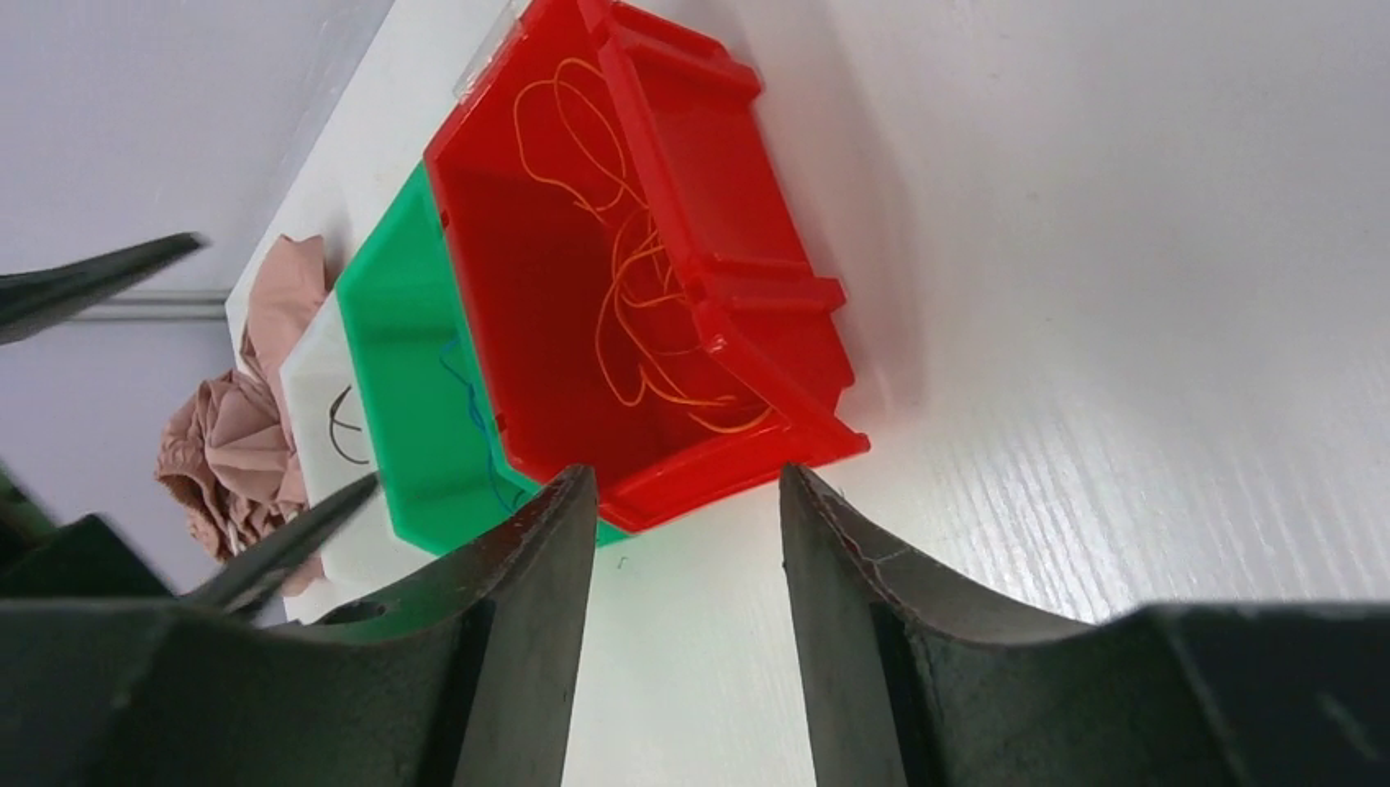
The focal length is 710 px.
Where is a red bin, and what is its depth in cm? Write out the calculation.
Pixel: (649, 302)
Endpoints: (462, 300), (786, 212)
Apparent span = √((786 - 462)² + (300 - 212)²) = 336 px
Actual span ≈ 13.1 cm
Depth = focal length × actual span / apparent span = 710 × 13.1 / 336 = 27.7 cm
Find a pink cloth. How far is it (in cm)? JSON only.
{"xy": [228, 471], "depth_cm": 58.1}
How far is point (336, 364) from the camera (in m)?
0.46
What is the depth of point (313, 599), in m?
0.70
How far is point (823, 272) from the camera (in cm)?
26.1
